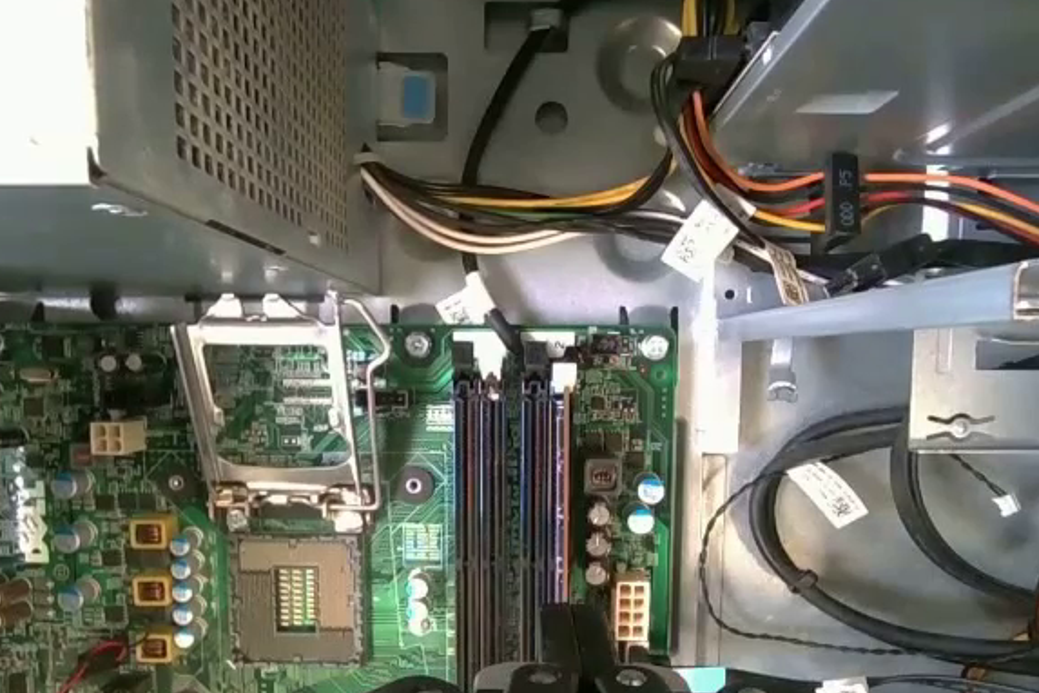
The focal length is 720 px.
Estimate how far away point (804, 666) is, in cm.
23.9
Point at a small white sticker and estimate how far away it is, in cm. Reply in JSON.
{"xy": [824, 487], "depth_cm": 22.2}
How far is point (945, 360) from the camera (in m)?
0.176
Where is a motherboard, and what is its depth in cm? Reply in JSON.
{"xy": [285, 508], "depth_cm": 22.2}
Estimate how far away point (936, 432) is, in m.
0.178
